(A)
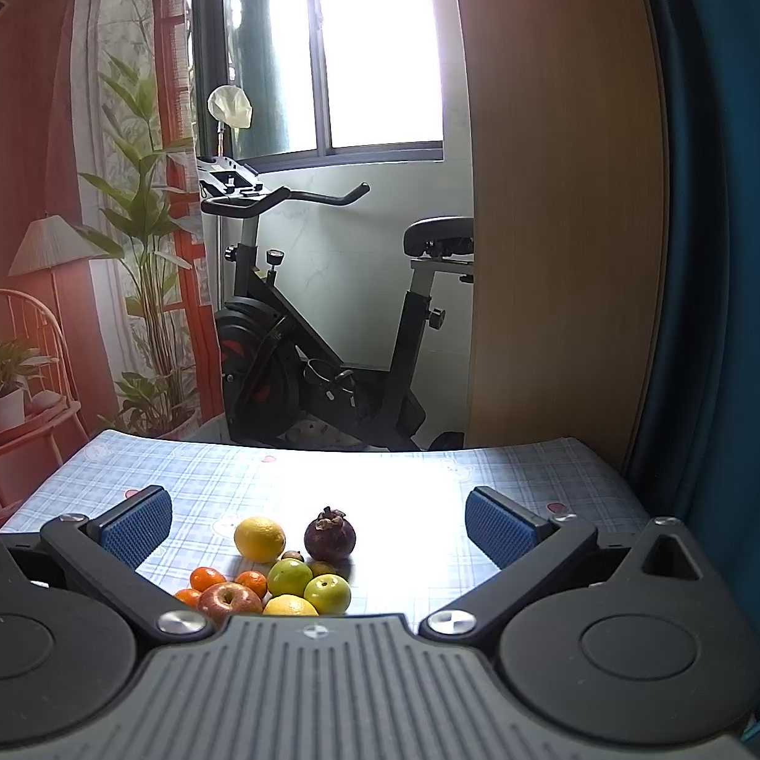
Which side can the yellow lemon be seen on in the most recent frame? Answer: Left
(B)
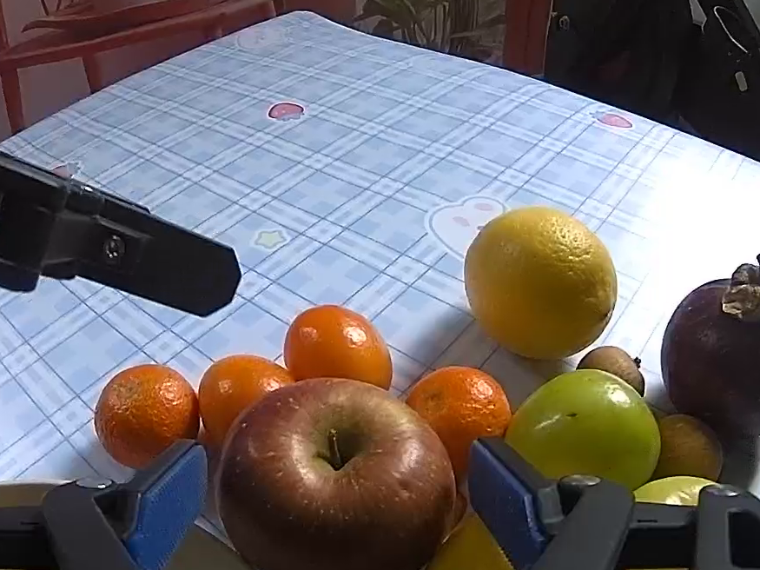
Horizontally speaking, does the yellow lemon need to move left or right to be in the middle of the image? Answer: Left
